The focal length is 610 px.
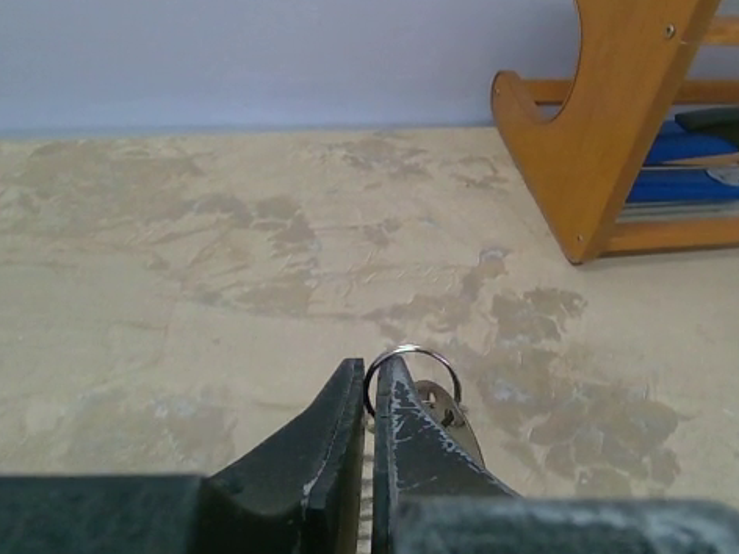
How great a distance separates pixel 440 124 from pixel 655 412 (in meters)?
0.289

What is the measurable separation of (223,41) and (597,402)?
34.5 centimetres

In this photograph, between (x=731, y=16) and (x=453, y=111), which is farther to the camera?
(x=453, y=111)

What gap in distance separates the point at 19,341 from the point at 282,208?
165 millimetres

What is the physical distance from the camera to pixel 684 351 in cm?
33.9

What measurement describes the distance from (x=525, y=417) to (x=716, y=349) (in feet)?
0.433

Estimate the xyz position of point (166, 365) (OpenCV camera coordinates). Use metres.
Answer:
(-0.101, 0.044, 0.312)

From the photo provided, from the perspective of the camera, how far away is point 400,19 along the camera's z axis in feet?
1.453

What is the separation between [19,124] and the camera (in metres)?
0.445

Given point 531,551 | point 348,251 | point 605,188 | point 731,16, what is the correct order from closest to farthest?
point 531,551 < point 731,16 < point 605,188 < point 348,251

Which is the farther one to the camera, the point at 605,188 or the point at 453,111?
the point at 453,111

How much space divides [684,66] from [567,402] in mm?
174

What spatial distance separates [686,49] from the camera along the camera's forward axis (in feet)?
0.872

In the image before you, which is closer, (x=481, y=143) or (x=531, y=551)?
(x=531, y=551)

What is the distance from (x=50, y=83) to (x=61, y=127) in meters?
0.030

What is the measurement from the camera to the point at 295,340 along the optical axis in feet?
1.074

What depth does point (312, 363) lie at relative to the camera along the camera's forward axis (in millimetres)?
318

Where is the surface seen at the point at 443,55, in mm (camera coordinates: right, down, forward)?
(58, -172, 468)

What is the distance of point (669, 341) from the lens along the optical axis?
0.343 metres

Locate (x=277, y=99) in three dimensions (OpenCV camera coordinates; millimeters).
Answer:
(-70, -137, 472)

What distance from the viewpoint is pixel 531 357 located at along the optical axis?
0.330 metres

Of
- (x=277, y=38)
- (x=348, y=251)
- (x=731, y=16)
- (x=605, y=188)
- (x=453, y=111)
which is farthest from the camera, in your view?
(x=453, y=111)

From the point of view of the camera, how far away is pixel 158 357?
0.315 meters
